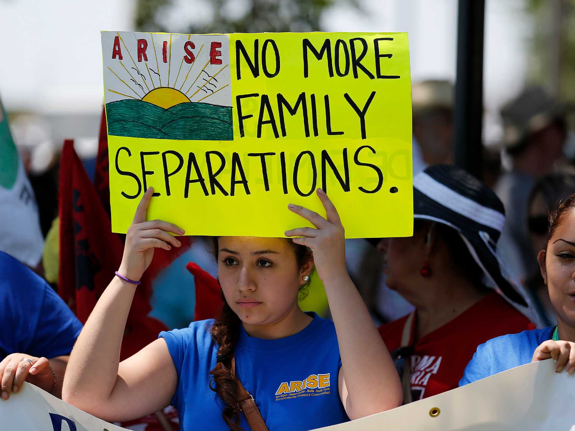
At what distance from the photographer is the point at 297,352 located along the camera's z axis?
3969mm

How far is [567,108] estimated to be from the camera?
13754mm

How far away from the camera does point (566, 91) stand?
5721 centimetres

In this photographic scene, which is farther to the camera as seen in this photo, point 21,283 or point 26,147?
point 26,147

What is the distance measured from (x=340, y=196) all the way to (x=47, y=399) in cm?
92

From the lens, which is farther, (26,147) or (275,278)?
(26,147)

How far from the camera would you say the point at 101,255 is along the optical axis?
514 cm

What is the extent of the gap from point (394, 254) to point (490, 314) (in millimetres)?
463

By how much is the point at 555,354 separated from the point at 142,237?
1.15m

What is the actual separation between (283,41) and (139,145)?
49 cm

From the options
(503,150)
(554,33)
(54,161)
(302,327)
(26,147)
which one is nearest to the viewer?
(302,327)

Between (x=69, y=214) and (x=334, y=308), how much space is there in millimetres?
1858

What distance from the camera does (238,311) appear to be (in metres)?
3.93

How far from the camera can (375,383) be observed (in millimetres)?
3494

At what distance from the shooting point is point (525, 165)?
11.9 m

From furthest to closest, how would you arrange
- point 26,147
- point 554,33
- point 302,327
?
point 554,33 → point 26,147 → point 302,327

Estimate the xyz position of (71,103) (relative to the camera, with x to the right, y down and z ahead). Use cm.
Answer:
(-719, -373, 4764)

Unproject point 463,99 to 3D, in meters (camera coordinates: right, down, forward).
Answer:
(0.78, -0.52, 6.36)

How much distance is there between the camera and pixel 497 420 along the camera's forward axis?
3374mm

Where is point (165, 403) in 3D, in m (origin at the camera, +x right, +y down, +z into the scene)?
(-0.34, 0.53, 4.03)

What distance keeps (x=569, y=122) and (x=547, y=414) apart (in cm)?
2036

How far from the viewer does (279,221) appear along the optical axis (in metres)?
3.80

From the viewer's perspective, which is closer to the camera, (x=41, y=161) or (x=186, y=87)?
(x=186, y=87)
